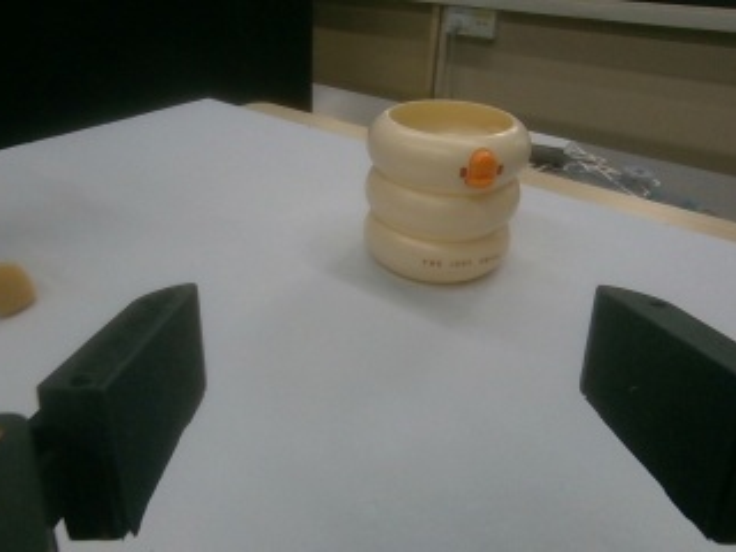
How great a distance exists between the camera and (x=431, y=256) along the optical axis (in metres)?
0.32

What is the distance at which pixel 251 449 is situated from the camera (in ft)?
0.74

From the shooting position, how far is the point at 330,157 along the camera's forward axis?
524 mm

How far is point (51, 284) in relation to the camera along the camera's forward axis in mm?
325

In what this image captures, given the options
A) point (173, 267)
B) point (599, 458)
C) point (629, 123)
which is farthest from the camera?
point (629, 123)

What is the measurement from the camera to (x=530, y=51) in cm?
160.3

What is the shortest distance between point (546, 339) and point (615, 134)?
60.48 inches

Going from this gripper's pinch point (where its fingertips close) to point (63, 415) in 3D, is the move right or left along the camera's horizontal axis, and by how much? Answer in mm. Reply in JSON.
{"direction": "left", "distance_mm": 43}

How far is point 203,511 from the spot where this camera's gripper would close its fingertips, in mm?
145

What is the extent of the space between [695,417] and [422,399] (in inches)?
7.65

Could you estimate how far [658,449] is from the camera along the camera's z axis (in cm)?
7.6

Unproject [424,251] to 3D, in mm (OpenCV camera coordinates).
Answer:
(36, -16, 323)

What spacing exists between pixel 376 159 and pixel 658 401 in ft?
0.86

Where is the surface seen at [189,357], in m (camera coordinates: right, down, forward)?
(-0.033, 0.015, 0.091)

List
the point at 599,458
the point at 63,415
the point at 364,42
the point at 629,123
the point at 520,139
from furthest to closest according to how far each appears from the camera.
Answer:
the point at 364,42, the point at 629,123, the point at 520,139, the point at 599,458, the point at 63,415

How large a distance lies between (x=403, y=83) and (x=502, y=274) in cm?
153.1

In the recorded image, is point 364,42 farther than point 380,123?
Yes

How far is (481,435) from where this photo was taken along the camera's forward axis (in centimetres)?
23.9

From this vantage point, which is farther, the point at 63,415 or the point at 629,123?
the point at 629,123

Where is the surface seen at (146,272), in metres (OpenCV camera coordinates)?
(-0.154, -0.002, 0.340)

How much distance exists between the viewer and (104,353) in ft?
0.23

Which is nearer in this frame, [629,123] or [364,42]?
[629,123]

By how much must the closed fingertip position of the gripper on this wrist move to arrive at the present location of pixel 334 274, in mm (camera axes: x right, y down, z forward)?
(-27, -7, 234)

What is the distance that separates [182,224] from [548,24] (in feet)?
5.00

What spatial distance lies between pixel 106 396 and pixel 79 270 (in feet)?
1.06

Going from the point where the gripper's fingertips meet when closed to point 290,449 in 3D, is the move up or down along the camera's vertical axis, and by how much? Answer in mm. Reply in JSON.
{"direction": "down", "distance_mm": 73}

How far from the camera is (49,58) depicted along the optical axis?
24.31 inches
